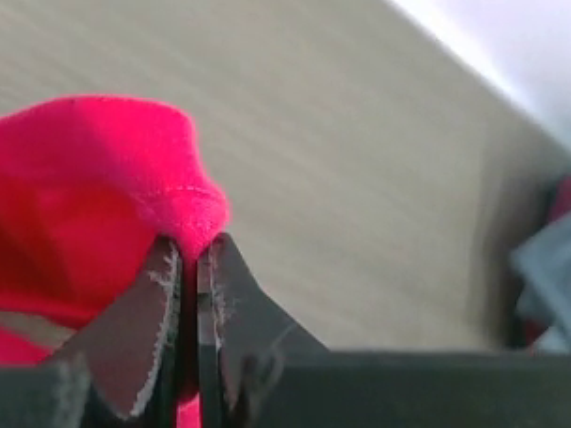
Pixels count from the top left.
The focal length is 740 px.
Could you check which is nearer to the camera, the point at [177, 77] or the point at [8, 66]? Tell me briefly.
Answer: Going with the point at [8, 66].
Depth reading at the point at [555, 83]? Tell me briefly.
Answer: It's roughly 0.820 metres from the lens.
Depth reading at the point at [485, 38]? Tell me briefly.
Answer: Looks like 0.766 metres.
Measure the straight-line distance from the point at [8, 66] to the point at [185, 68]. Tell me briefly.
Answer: roughly 0.138 metres
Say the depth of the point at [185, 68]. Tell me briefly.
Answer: About 0.535 metres.
